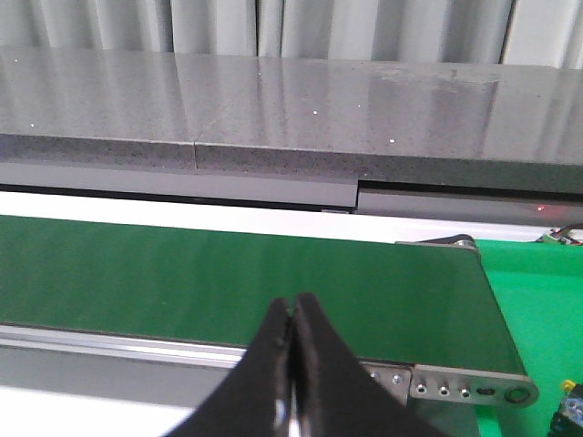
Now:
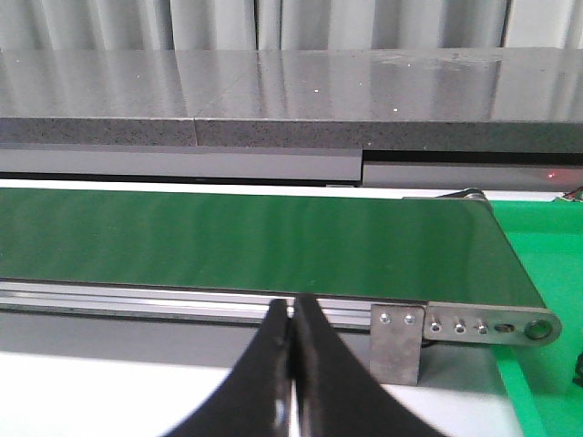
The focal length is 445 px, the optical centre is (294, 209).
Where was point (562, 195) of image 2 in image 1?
[550, 232]
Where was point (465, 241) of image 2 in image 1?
[452, 296]
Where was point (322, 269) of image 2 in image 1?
hidden
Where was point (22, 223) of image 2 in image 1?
[25, 258]
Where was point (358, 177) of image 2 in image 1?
[353, 204]
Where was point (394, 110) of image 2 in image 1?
[391, 141]
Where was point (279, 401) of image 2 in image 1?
on the gripper
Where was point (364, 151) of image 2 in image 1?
[360, 181]
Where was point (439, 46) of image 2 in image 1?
[438, 60]
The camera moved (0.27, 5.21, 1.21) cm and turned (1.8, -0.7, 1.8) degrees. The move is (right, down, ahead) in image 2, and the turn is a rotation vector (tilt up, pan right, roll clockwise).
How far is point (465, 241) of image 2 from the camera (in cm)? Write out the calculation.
In image 1: (452, 296)
Lens distortion: small
With the camera's turn undone = (452, 296) rotated by (-1.8, 0.7, -1.8) degrees = (462, 306)
Disparity in y = 306 − 241 = 65 px
Pixels from centre = 306 − 209 = 97 px
Depth = (focal length × move down − pixels from centre × move ahead) ÷ disparity = (445 × 5.21 − 97 × 1.21) ÷ 65 = (2318.45 − 117.37) ÷ 65 = 2201.08 ÷ 65 = 33.9 cm
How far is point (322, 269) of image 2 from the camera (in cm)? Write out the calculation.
In image 1: hidden, so can't triangulate
Depth ≈ 32.2 cm
